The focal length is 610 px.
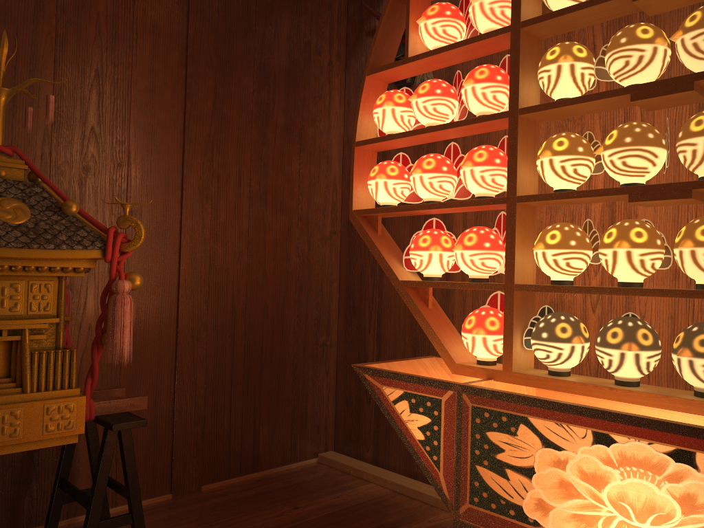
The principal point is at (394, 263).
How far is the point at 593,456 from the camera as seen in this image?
1224mm

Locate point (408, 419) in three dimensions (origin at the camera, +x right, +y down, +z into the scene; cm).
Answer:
(4, 40, 158)

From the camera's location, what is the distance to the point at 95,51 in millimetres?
2135

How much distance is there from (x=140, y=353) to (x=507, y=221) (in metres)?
1.49

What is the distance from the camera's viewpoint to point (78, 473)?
2.10 meters

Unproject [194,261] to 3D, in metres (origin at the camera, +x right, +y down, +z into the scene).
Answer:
(-0.79, -0.01, 2.40)

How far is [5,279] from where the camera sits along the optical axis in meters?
1.56

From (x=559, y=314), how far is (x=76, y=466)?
1.72m

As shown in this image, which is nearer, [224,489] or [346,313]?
[224,489]

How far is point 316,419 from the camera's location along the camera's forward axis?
2849 millimetres

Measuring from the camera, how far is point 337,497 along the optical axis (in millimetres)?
2394

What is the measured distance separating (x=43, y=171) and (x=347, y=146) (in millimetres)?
1338

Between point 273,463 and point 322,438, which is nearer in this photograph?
point 273,463

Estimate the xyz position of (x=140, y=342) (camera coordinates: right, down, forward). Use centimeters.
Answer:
(-94, 29, 225)

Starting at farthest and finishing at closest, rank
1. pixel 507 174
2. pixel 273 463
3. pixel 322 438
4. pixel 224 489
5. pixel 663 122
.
1. pixel 322 438
2. pixel 273 463
3. pixel 224 489
4. pixel 663 122
5. pixel 507 174

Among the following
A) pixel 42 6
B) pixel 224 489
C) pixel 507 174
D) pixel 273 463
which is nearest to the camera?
pixel 507 174

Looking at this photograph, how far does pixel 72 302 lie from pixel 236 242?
68cm

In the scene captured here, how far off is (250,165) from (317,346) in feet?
2.90

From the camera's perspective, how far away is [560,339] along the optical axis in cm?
142

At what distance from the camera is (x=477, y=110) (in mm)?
1641

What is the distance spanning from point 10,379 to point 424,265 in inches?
44.5

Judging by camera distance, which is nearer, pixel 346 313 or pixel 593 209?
pixel 593 209

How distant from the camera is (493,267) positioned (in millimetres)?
1617
